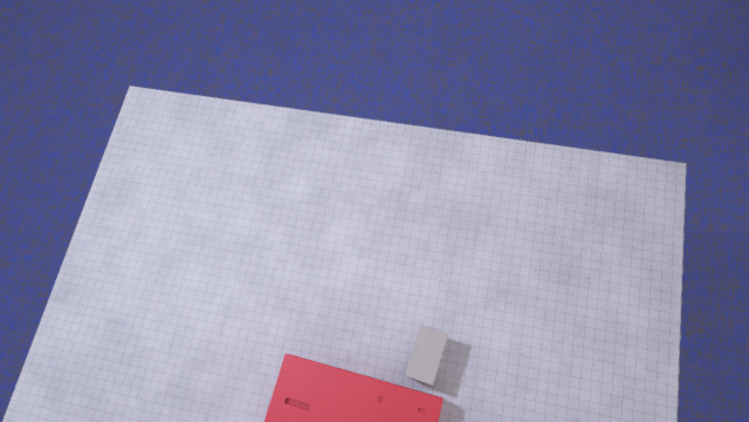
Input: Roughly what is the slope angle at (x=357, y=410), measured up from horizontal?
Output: 0°.
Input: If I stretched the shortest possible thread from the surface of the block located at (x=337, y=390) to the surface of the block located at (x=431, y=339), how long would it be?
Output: 1 cm.
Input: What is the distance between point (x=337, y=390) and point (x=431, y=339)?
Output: 13 cm.
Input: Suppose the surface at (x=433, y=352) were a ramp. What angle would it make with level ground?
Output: 0°.
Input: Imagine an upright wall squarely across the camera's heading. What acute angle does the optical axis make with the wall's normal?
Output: 71°.
